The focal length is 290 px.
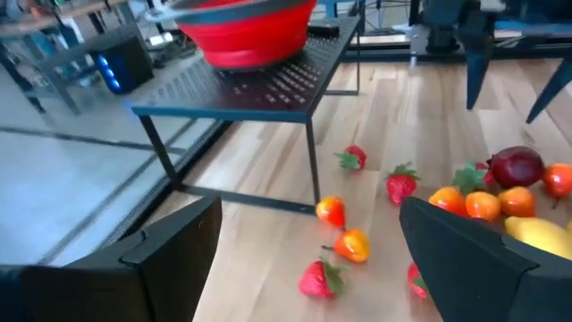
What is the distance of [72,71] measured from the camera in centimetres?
302.9

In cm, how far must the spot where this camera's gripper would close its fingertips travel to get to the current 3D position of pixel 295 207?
25.0

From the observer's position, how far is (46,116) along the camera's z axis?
9.538 feet

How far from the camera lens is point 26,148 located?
2.437 m

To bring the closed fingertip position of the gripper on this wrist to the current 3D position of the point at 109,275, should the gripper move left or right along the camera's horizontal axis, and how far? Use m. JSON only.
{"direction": "left", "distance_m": 0.041}

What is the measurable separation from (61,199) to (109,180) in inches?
11.66

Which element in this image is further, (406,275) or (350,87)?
(350,87)

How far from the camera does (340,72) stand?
0.647m

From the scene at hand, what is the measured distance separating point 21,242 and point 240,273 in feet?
6.291

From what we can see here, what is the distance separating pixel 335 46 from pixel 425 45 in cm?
37.7

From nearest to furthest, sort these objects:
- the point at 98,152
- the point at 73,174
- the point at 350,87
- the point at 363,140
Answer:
the point at 363,140, the point at 350,87, the point at 73,174, the point at 98,152

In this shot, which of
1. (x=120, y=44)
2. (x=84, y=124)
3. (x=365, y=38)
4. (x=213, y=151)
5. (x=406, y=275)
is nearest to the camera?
(x=406, y=275)

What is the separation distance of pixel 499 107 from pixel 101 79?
3983mm

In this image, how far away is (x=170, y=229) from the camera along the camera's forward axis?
0.250ft

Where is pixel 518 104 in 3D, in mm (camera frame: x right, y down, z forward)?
(367, -94, 455)

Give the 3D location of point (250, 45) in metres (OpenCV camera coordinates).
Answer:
(-0.042, -0.134, 0.326)

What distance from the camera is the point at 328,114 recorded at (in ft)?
1.697

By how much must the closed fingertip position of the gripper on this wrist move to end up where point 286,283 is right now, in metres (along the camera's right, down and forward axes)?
(-0.012, 0.098, 0.173)

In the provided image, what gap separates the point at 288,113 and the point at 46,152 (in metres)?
2.847

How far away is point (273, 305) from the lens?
0.875 ft

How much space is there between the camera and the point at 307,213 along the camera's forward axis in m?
0.348

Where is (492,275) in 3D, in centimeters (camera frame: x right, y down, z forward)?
(4.7, 2.6, 6.6)

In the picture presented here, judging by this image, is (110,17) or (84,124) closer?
(84,124)

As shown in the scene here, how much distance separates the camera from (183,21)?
0.306 m

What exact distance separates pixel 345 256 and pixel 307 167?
0.157 metres

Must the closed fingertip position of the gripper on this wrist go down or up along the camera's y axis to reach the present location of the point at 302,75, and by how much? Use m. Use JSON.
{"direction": "up", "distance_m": 0.119}

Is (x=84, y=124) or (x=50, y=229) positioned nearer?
(x=50, y=229)
